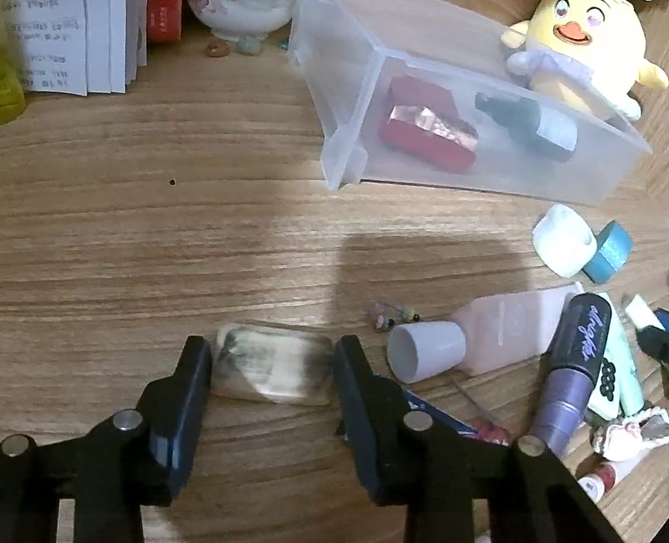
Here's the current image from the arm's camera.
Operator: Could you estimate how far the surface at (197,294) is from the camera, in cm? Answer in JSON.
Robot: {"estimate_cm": 13.9}
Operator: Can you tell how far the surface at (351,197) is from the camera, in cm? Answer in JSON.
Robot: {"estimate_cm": 19.3}
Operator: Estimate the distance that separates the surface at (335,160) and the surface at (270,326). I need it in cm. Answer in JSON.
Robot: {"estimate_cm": 9.1}
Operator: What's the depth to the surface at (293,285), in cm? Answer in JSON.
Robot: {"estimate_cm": 15.3}
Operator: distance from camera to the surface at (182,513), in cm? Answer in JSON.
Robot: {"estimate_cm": 9.4}
